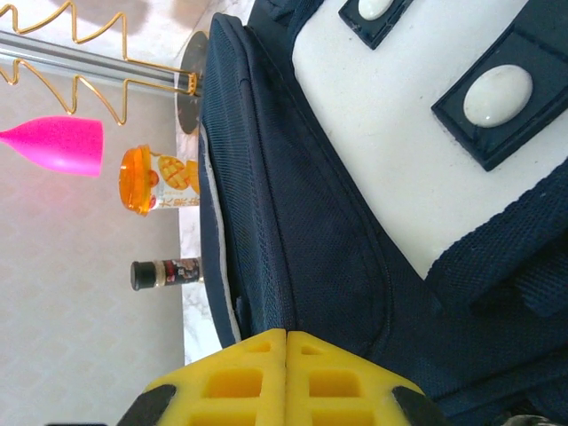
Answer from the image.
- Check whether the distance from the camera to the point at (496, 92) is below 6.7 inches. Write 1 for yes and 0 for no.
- 1
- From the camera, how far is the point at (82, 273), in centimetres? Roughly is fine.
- Somewhere near 61 centimetres.
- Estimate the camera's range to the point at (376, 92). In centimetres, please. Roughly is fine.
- Estimated at 12 centimetres.
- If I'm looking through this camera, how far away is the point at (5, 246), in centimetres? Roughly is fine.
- It's 55 centimetres away.
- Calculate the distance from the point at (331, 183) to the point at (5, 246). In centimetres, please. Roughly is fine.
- Close to 63 centimetres.
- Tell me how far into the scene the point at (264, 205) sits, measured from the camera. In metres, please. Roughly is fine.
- Close to 0.12 metres.
